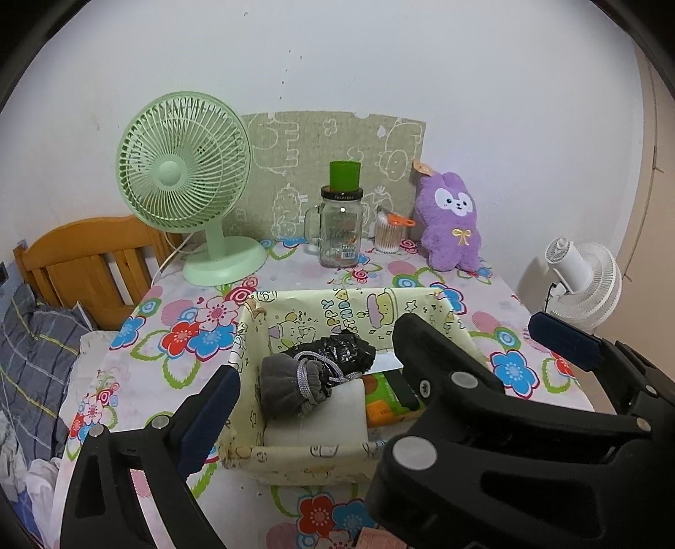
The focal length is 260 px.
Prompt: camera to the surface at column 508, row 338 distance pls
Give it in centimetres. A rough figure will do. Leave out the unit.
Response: 33

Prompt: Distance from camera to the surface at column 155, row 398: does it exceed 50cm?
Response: no

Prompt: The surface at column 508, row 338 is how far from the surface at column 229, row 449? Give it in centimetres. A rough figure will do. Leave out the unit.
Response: 39

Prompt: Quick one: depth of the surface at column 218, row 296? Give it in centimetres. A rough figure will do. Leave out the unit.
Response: 39

